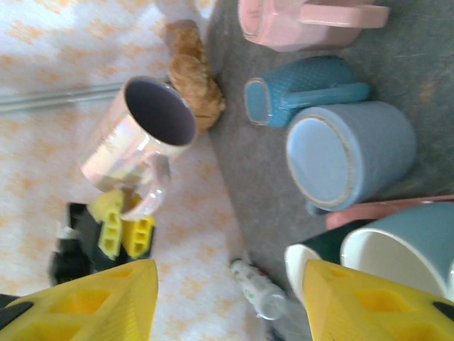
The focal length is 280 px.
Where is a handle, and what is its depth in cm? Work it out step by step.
Pixel: (363, 15)
Edges: (299, 15), (388, 16)
Span in the image = √((388 - 299)² + (16 - 15)²) = 89 px
True span ≈ 7.4 cm
Depth = focal length · true span / span in the image = 280 · 7.4 / 89 = 23.3 cm
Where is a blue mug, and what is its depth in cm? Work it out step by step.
Pixel: (317, 81)
Edges: (246, 108), (351, 73)
Span in the image = √((351 - 246)² + (108 - 73)²) = 111 px
True span ≈ 12.1 cm
Depth = focal length · true span / span in the image = 280 · 12.1 / 111 = 30.5 cm
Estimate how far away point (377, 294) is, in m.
0.070
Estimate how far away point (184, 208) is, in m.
0.741
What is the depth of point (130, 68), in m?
0.688
